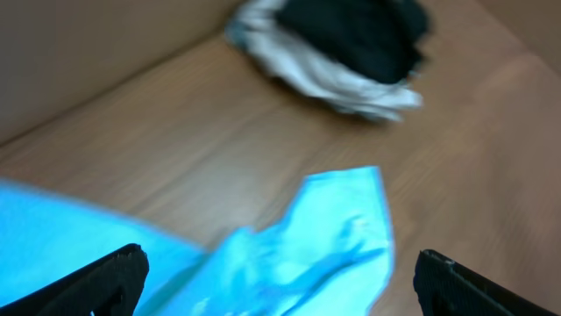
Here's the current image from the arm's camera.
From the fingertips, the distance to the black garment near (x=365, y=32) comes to 34.6 cm.
